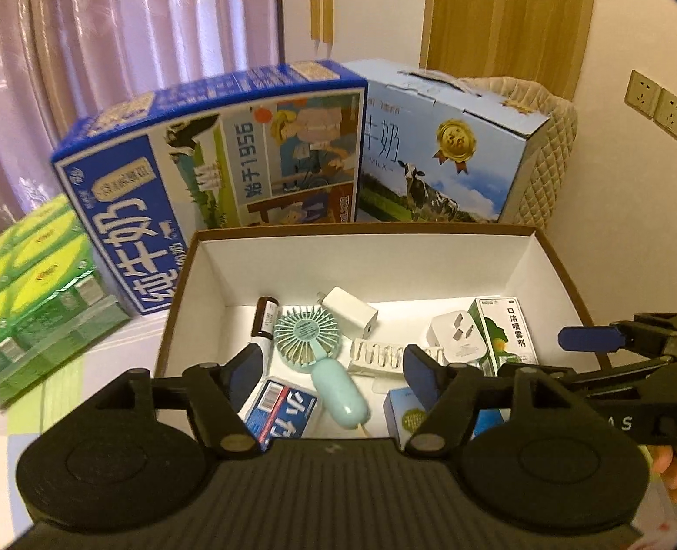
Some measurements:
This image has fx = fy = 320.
Tell me the distance between the camera and pixel (203,178).
[a] 14.8 centimeters
[b] 25.5 centimeters
Answer:
[b]
Where along the depth axis is pixel (464,84), counting from the camera?
[a] 22.5 centimeters
[b] 15.1 centimeters
[c] 10.1 centimeters
[d] 33.7 centimeters
Answer:
[d]
I wonder if pixel (287,442) is further away from the camera than pixel (113,356).
[a] Yes
[b] No
Answer:
[b]
If you stretched a string from pixel (113,356) straight to pixel (474,101), how long would it be?
[a] 49.7 centimeters
[b] 23.4 centimeters
[c] 34.1 centimeters
Answer:
[a]
what is distance between pixel (203,178) and pixel (464,84)
[a] 136.3 centimeters
[b] 278.1 centimeters
[c] 66.8 centimeters
[d] 32.7 centimeters
Answer:
[d]
Which is farther out, pixel (474,101) or pixel (549,150)?
[a] pixel (549,150)
[b] pixel (474,101)
Answer:
[a]
What is the direct line distance between pixel (318,231) and pixel (287,442)?
[a] 23.5 centimeters
[b] 40.6 centimeters
[c] 13.6 centimeters
[d] 70.3 centimeters
Answer:
[a]
